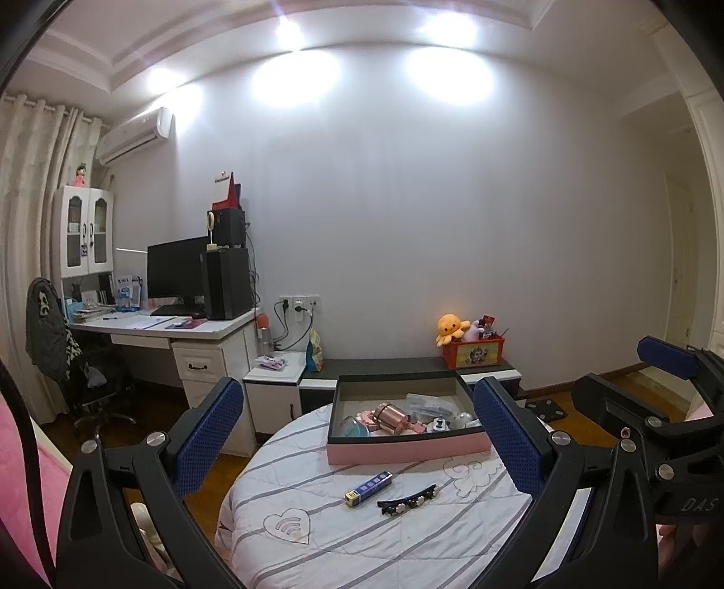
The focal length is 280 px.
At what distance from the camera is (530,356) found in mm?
1580

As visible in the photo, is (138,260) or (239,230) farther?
(138,260)

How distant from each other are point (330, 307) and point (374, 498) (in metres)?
1.30

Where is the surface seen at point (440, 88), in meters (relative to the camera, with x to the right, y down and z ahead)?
(0.545, -1.347, 1.357)

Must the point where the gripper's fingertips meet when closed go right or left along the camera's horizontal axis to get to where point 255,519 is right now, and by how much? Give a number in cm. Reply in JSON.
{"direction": "left", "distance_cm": 12.9}

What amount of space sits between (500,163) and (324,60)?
1344mm

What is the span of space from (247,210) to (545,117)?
7.101 ft

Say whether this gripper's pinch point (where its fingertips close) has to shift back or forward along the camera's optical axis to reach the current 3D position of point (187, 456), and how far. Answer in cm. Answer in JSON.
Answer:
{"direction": "back", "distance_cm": 6.7}

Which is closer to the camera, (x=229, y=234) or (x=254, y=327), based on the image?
(x=229, y=234)

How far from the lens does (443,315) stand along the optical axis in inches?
61.58

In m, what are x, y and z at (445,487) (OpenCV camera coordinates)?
(0.131, 0.272, 0.319)

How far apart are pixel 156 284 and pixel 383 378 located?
1607 mm

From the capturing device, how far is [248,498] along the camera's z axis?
297 millimetres

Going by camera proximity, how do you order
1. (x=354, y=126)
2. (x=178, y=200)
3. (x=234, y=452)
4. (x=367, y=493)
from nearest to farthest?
(x=367, y=493) < (x=234, y=452) < (x=354, y=126) < (x=178, y=200)

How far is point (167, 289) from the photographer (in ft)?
4.79

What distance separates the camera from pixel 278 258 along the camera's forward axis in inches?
61.30

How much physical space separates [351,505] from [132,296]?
2140 millimetres

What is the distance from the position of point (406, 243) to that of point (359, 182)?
0.43 meters

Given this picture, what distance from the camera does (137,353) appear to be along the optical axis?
5.796 feet

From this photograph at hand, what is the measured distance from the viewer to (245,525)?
248 millimetres

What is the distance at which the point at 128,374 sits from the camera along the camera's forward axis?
4.392 ft

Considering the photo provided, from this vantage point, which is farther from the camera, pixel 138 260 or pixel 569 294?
pixel 138 260

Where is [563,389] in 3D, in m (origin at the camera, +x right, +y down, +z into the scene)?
(1.573, 0.689, 1.587)

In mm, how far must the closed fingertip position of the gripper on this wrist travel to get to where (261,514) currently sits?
311

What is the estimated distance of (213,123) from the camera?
1449 mm

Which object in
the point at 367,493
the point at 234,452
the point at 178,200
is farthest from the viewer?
the point at 178,200

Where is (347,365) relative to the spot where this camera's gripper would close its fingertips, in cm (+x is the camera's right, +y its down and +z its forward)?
(-4.2, 34.3, 140.6)
